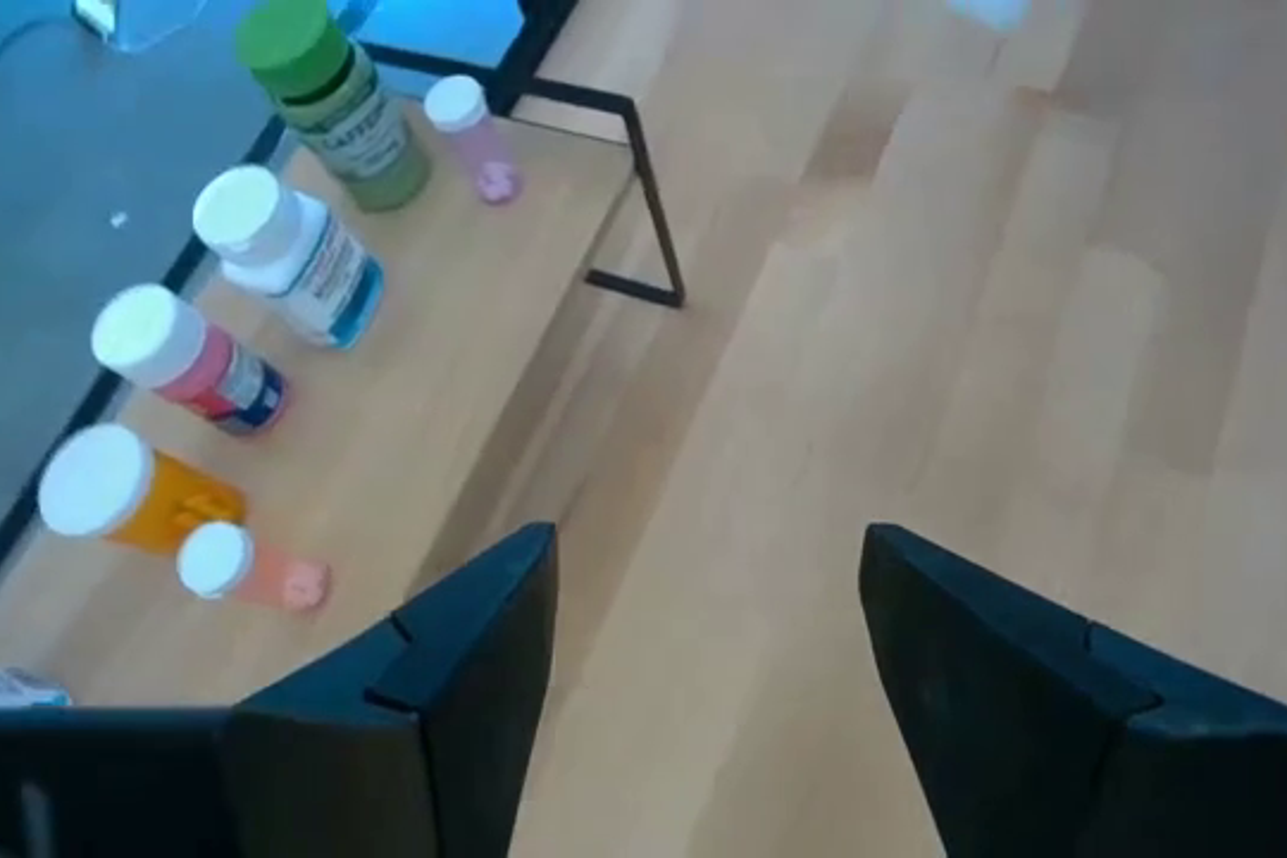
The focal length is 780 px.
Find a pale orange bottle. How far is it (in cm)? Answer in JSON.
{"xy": [232, 568], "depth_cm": 27.6}
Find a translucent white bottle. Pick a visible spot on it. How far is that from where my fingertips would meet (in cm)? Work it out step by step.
Where the fingertips would meet: pixel (708, 572), depth ≈ 11.0 cm
Translucent white bottle: pixel (289, 251), depth ≈ 32.5 cm
Ahead = object depth − fingertip depth = 32.5 − 11.0 = 21.5 cm
Right of the fingertips ≈ -15.7 cm
Down from the fingertips ≈ -9.8 cm
Distance = √(ahead² + right² + down²) = √(21.5² + (-15.7)² + (-9.8)²) = 28.4 cm
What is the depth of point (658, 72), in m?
0.61
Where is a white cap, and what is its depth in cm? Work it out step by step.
Position in the image: (94, 485)
Opposite edges: (50, 526), (139, 437)
Apparent size = √((139 − 50)² + (526 − 437)²) = 126 px
True size ≈ 4.6 cm
Distance = focal length × true size / apparent size = 780 × 4.6 / 126 = 28.5 cm
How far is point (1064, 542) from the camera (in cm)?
42.2
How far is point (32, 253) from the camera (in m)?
1.70
